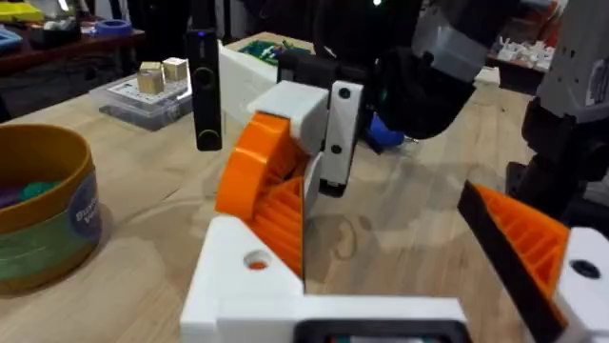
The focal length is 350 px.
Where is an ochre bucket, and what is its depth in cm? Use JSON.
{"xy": [43, 219], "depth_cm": 26.0}
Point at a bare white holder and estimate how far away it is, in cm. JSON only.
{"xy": [249, 287], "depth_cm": 7.6}
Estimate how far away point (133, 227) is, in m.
0.365
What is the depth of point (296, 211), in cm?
11.8
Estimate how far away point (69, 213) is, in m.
0.281
